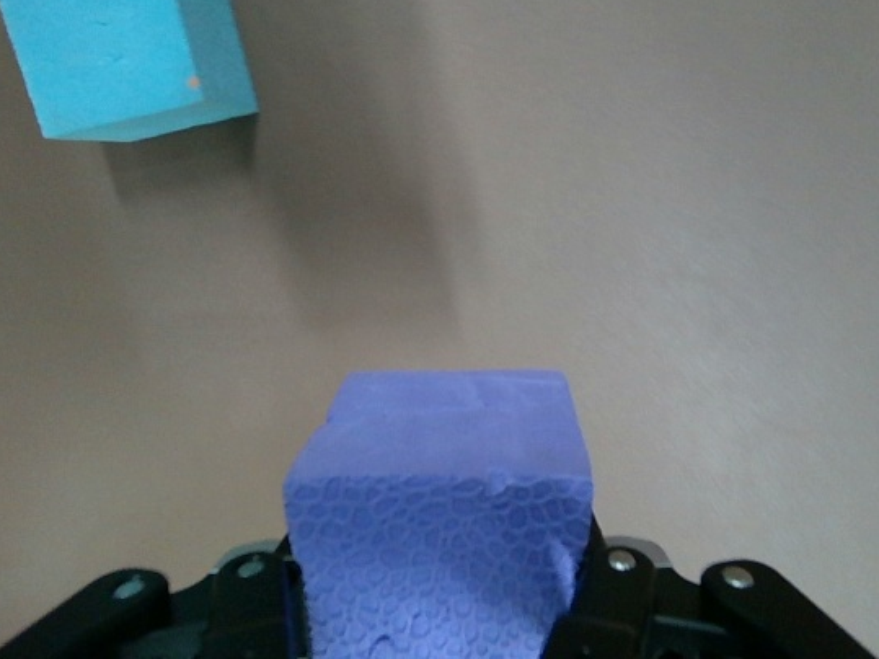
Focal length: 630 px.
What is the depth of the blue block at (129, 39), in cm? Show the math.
True size ≈ 7.9 cm
Edge pixels: (20, 65), (232, 16)
Size in pixels = √((232 - 20)² + (65 - 16)²) = 218 px
Distance = focal length × true size / size in pixels = 630 × 7.9 / 218 = 22.8 cm
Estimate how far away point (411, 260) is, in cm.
29.3
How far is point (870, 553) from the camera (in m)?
0.314
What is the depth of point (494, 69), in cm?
27.5
